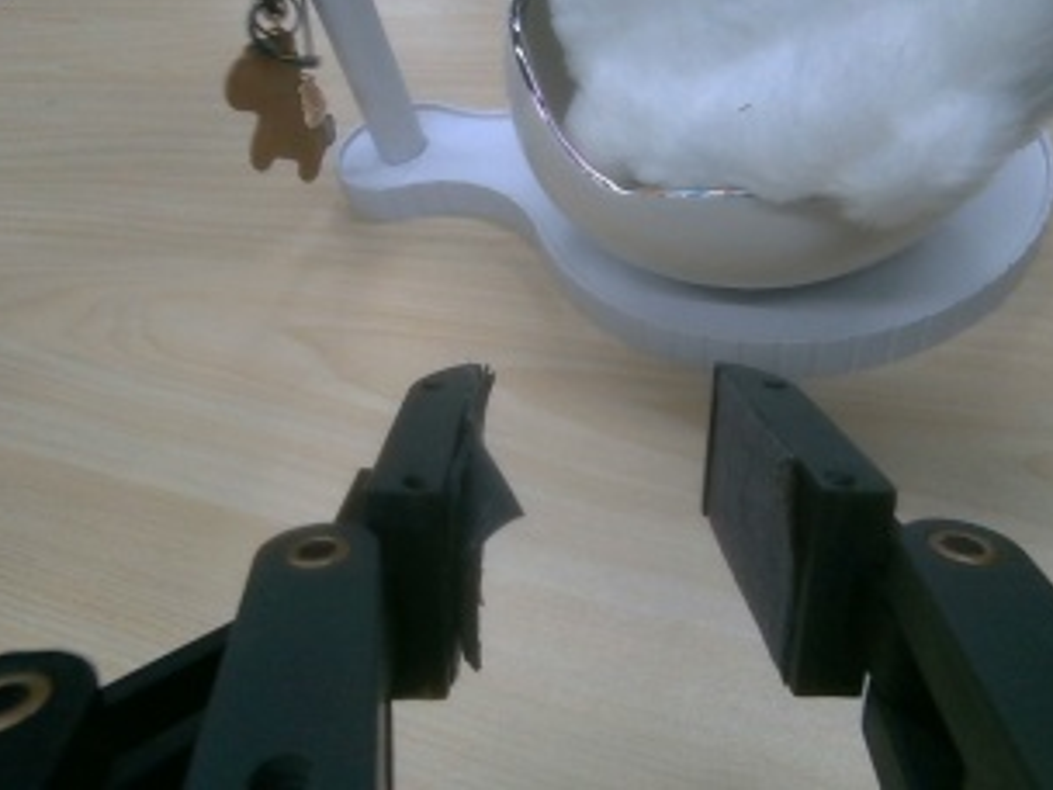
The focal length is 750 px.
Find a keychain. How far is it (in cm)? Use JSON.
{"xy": [271, 88], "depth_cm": 26.3}
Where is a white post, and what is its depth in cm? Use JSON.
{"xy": [386, 102], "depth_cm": 27.9}
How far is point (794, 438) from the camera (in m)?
0.083
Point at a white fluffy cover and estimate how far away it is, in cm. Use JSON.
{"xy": [843, 81], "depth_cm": 14.0}
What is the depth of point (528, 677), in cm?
18.0
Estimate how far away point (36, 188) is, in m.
0.368
